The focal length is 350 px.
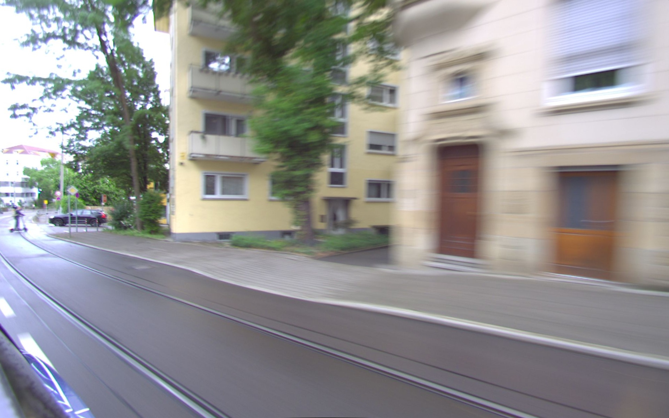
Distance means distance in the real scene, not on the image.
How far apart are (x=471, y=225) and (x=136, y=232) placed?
2124 centimetres

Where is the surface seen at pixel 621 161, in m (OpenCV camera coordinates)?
(4.96, -0.76, 5.91)

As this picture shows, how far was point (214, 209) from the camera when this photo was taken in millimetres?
17465

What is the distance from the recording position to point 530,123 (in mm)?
6795

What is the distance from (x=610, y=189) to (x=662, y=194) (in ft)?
2.46

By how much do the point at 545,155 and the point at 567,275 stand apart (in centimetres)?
229

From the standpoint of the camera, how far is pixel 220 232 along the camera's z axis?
1761 cm

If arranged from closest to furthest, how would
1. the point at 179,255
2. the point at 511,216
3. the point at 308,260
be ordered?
the point at 511,216 < the point at 308,260 < the point at 179,255

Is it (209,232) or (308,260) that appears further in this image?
(209,232)

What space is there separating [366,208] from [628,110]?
15873 mm

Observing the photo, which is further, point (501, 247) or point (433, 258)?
point (433, 258)

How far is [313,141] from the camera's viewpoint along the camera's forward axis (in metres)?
10.6

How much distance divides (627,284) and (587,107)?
10.2ft

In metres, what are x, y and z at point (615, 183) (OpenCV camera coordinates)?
(5.12, -0.43, 6.23)

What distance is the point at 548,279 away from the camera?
6.74m

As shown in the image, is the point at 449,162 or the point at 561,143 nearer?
the point at 561,143

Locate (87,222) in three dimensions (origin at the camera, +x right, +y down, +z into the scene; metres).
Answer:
(-23.51, 1.34, 33.84)

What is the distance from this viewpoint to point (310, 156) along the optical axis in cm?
1188

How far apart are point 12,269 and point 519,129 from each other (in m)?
14.0

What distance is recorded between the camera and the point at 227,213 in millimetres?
17728

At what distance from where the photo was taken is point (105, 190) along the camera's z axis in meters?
45.6

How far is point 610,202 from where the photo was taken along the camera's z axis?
20.5 feet

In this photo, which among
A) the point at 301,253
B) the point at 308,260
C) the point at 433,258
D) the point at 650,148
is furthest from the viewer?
the point at 301,253
